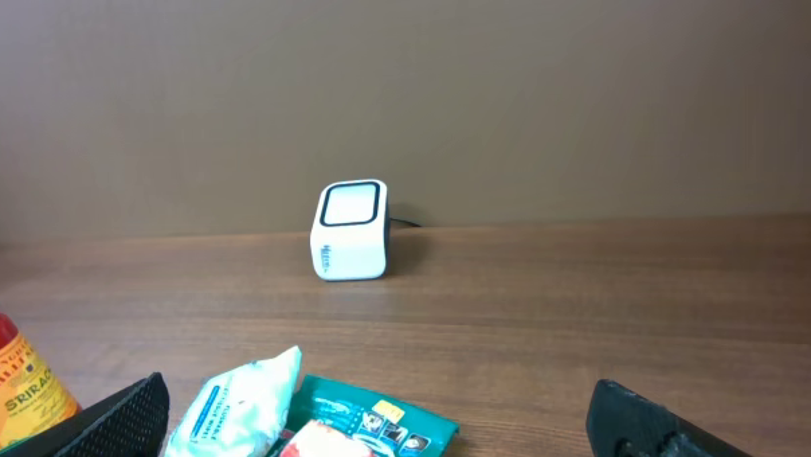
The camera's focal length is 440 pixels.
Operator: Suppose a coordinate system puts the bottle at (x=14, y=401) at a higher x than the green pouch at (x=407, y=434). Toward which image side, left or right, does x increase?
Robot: Left.
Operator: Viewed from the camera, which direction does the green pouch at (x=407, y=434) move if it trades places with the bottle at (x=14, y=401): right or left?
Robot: Left.
